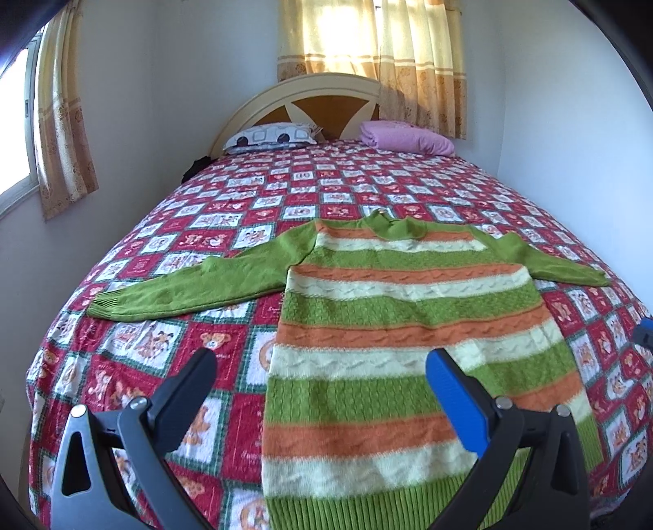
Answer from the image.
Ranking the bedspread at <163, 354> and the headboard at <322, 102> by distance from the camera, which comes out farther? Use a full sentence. Of the pair the bedspread at <163, 354> and the headboard at <322, 102>, the one farther out is the headboard.
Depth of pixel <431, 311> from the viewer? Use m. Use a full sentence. Pixel <431, 311> has a depth from the camera of 0.309 m.
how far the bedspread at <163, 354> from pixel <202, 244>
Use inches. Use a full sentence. In the real scene, the bedspread at <163, 354> and pixel <202, 244> are separated by 11.5 in, point to point.
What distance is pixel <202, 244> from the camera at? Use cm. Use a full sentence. From where the picture was taken, pixel <202, 244> is about 49.8 cm away.
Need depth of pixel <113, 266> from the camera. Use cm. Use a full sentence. From the lens, pixel <113, 266> is about 44.8 cm away.
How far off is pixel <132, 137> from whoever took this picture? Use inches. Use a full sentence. The range from the camera to pixel <132, 137> is 48.6 in.
